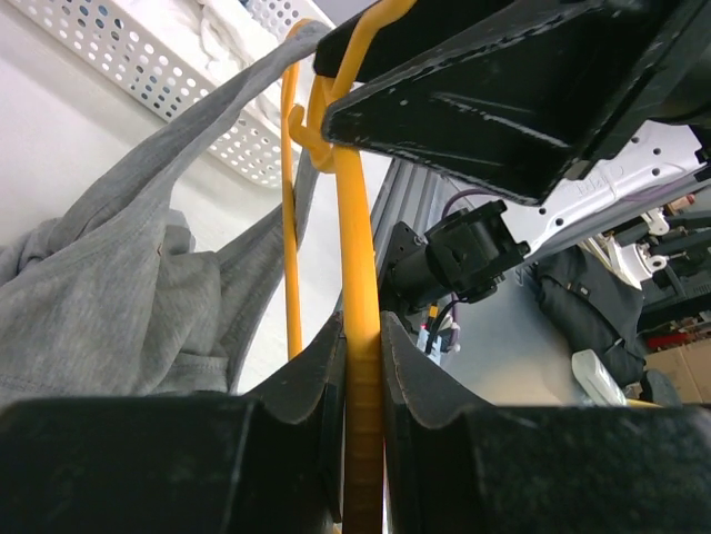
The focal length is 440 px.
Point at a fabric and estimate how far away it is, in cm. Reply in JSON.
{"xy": [593, 308], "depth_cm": 75.6}
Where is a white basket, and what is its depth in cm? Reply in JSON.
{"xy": [94, 28], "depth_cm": 31.4}
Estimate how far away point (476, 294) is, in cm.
43.0
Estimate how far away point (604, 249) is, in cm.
123.7
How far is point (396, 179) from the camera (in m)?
0.64
